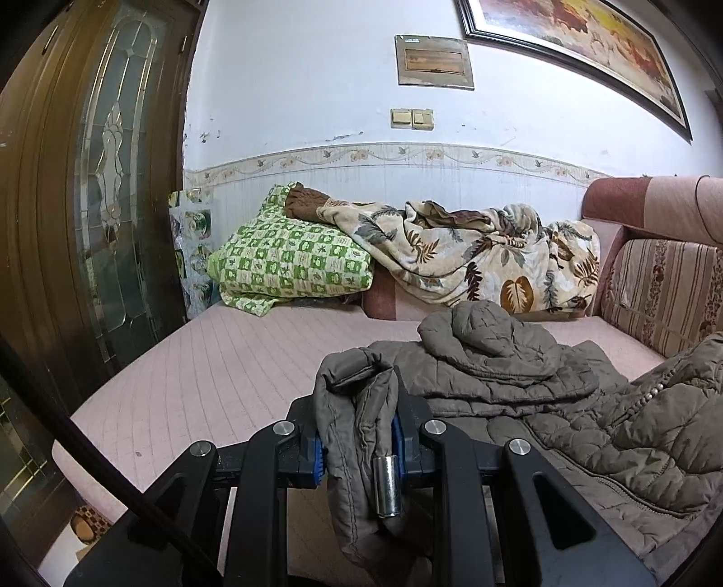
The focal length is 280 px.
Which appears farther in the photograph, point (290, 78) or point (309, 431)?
point (290, 78)

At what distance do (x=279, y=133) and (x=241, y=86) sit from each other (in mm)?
373

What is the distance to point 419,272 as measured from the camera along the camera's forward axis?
77.6 centimetres

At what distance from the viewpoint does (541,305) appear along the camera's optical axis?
72.0 centimetres

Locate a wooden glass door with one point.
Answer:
[91, 203]

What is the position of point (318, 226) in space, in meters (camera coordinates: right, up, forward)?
(-0.128, 0.227, 0.823)

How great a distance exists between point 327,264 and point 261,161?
0.68 m

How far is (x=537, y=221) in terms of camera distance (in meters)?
0.86

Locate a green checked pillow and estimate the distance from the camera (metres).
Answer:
(289, 262), 0.766 metres

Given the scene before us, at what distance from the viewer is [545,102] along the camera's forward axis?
80.7cm

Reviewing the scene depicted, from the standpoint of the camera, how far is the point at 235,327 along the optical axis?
72.1 cm

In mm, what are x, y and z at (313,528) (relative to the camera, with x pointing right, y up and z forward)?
(-48, -237, 214)

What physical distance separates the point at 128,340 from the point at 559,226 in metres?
1.76

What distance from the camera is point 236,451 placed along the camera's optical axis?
2.60 inches

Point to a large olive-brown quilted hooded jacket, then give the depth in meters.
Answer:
(565,407), 0.273 meters

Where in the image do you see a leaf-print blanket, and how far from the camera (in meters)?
[475, 253], 0.795 meters

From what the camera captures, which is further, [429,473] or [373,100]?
[373,100]

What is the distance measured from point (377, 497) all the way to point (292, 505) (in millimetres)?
259

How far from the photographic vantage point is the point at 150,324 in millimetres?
913

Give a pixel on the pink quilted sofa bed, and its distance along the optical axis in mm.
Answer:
(217, 370), 513 mm

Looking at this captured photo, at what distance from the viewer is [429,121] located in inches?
36.56

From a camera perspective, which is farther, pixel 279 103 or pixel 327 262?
pixel 279 103
